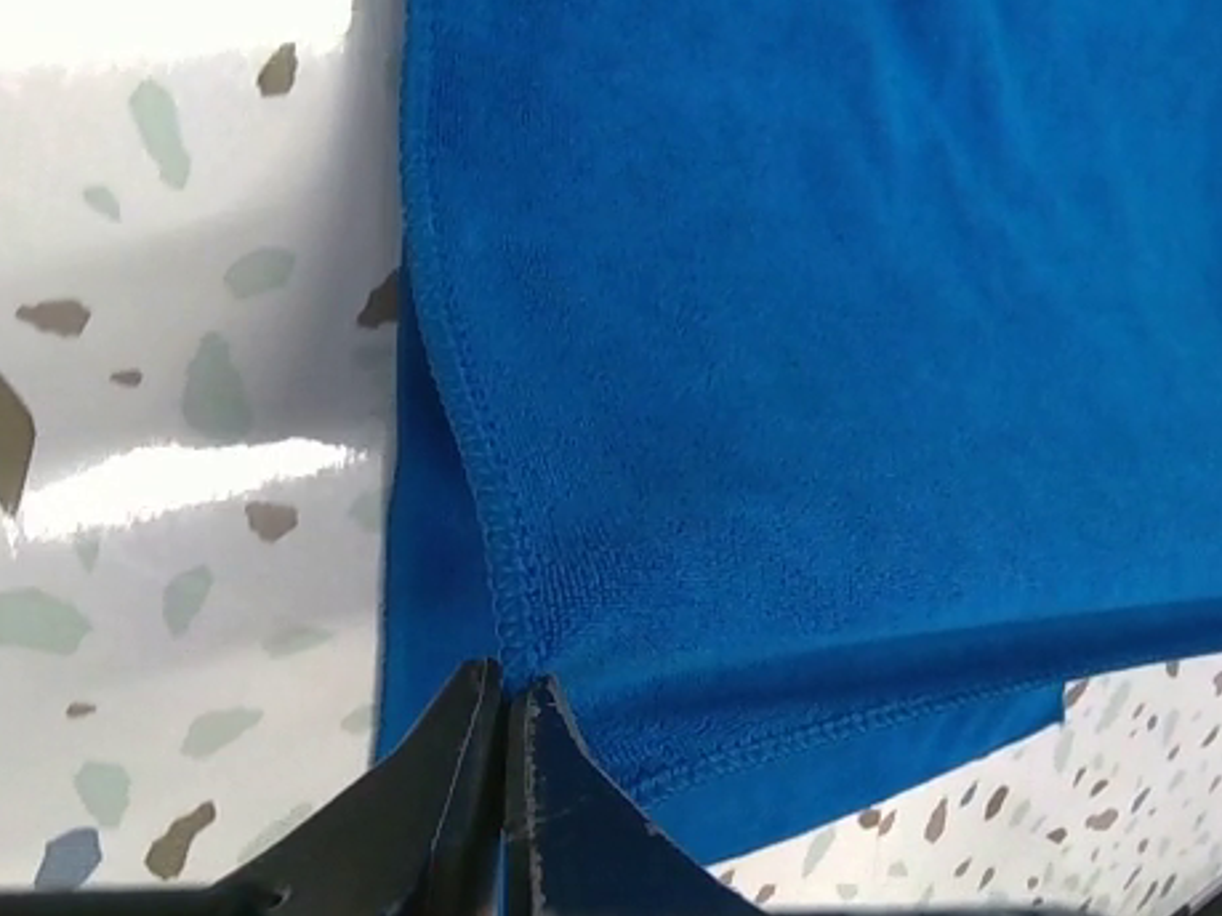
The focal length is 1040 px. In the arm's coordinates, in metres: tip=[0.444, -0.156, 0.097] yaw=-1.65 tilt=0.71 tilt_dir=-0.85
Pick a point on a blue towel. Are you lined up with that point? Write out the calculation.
Blue towel: pixel (850, 400)
Going straight down, the gripper lands at: (310, 506)
Error right in the image ≈ 0.114 m
Error up in the image ≈ 0.017 m
Image right, in the arm's axes = (cos(yaw), sin(yaw)) = (cos(-1.65), sin(-1.65)) = (-0.079, -0.997)
Image up, in the arm's axes = (-sin(yaw), cos(yaw)) = (0.997, -0.079)
Move = error right × image right + error up × image up = 0.114 × (-0.079, -0.997) + 0.017 × (0.997, -0.079) = (0.008, -0.115) m
New position = tip + move = (0.444, -0.156) + (0.008, -0.115) = (0.452, -0.271) m
Length of the move = √(0.008² + (-0.115)²) = 0.115 m
Lined up (within 0.02 m)? 0.115 ≥ 0.02, so no
